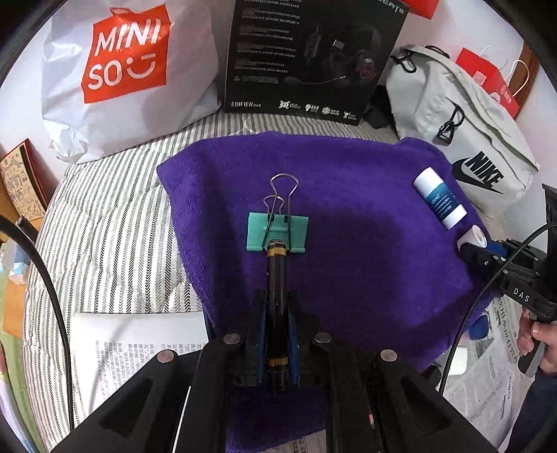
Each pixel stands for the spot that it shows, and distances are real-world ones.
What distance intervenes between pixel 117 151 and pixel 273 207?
199 mm

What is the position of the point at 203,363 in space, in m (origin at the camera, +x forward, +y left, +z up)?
(0.060, 0.024, -0.040)

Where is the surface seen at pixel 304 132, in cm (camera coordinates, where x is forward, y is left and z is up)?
(25.2, -3.9, 14.4)

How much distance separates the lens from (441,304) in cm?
15.3

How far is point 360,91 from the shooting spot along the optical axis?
23.3 cm

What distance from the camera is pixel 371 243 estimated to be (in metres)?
0.172

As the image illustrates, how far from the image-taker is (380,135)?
0.300m

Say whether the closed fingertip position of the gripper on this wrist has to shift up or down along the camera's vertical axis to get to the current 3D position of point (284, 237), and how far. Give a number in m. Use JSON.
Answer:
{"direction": "up", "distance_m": 0.038}

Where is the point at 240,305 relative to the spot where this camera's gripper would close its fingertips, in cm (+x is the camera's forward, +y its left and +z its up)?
(-0.5, 2.1, -0.4)

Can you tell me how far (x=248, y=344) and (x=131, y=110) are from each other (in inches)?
8.64

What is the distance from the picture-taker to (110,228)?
0.476 ft

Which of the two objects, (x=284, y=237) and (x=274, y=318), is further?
(x=284, y=237)

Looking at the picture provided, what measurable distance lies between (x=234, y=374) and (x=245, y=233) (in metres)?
0.105

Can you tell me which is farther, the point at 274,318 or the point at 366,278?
the point at 366,278

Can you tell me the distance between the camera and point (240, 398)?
0.102 meters

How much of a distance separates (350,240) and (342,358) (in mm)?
120

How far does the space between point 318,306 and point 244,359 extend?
8.0 cm

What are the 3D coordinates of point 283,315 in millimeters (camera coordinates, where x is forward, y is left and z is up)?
(101, -4, -36)

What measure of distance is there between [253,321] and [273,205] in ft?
0.353

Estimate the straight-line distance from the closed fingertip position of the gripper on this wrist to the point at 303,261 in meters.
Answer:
0.037

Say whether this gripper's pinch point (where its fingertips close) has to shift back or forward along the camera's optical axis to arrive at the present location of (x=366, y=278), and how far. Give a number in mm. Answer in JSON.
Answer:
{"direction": "forward", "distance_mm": 23}

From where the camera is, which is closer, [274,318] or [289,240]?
[274,318]

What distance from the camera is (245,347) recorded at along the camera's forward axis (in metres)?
0.072

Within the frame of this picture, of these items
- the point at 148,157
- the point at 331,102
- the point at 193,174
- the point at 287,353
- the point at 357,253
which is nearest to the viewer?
the point at 287,353

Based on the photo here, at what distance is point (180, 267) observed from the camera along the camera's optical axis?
0.143 meters

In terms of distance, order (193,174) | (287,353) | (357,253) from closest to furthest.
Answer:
(287,353) < (193,174) < (357,253)

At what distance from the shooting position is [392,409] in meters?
0.041
